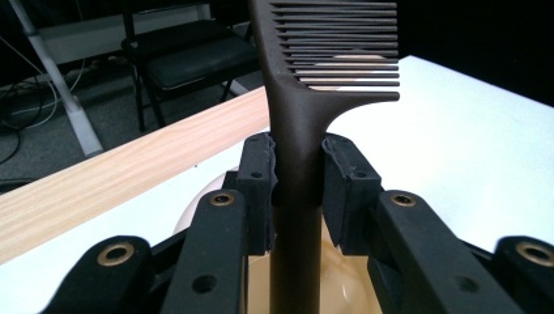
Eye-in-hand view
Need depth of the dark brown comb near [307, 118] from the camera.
9.9 centimeters
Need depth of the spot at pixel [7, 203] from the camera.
25.7 centimeters
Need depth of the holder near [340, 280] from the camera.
17.6 centimeters
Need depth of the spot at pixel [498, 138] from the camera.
31.3 centimeters
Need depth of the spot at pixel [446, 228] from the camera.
6.3 centimeters
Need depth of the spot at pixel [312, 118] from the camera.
10.0 centimeters
